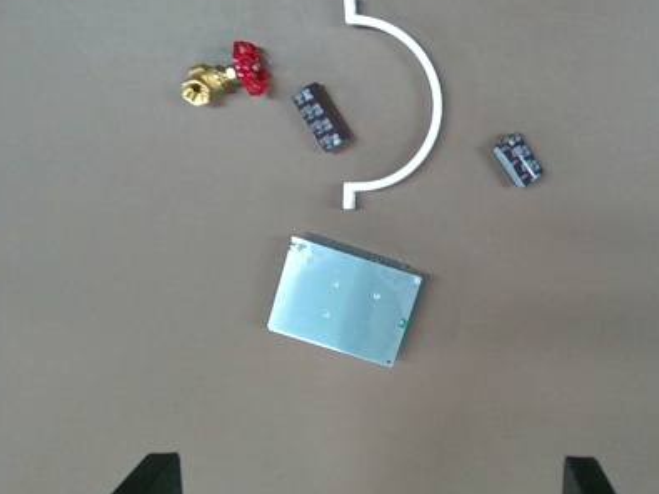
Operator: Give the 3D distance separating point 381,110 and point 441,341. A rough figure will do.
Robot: 24 centimeters
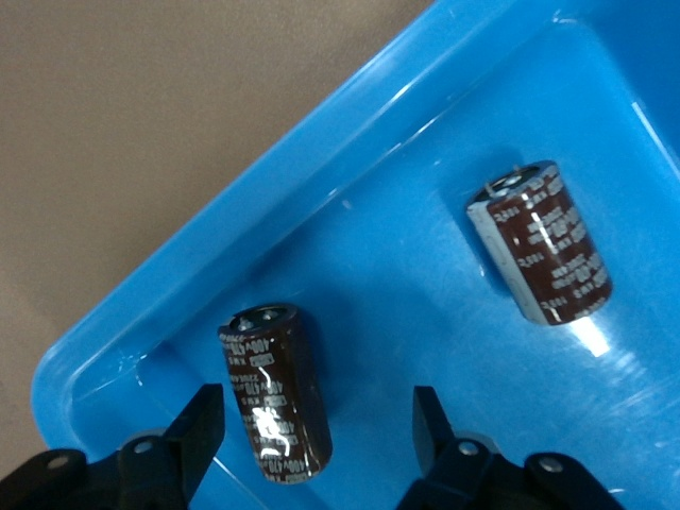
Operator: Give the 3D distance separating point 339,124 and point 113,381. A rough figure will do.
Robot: 13 centimeters
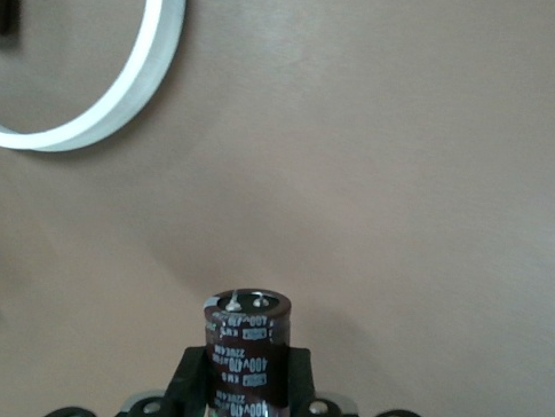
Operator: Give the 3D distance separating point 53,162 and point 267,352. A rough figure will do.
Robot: 18 centimeters
